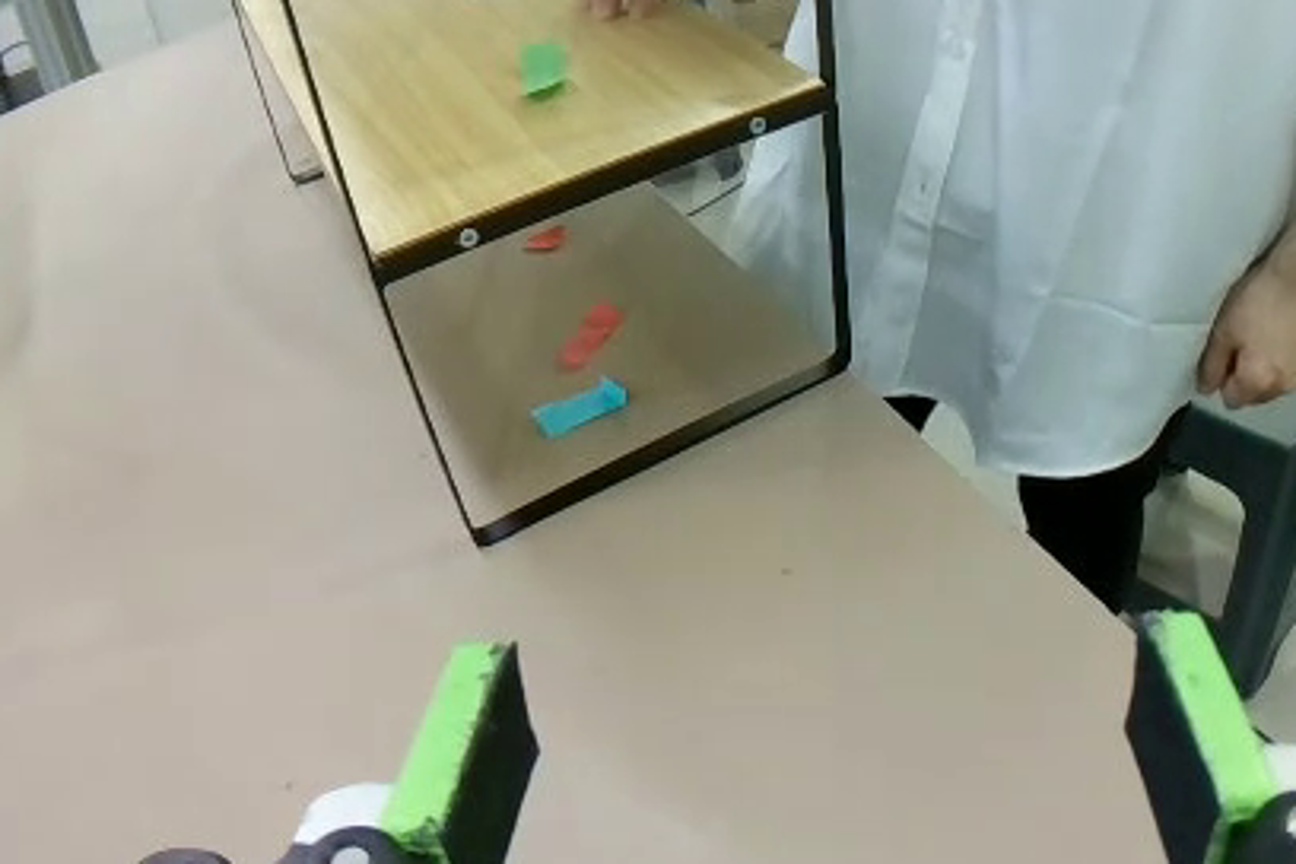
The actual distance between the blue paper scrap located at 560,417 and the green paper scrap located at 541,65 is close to 7 inches.
